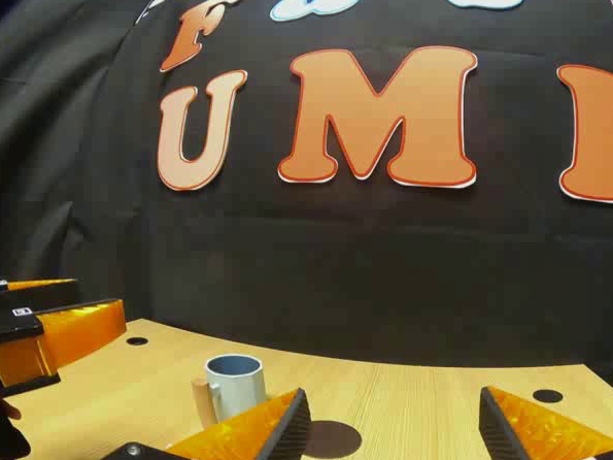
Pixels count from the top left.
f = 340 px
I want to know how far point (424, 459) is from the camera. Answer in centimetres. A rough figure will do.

Depth: 27 cm.

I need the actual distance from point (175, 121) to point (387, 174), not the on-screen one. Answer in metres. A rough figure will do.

Best guess: 0.58 m.

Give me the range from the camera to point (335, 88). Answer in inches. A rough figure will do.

Roughly 22 in from the viewpoint.

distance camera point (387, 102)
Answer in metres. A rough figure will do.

0.53 m.

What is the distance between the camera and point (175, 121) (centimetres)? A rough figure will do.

Point (175, 121) sits about 77 cm away.

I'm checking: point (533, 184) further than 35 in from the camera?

nope

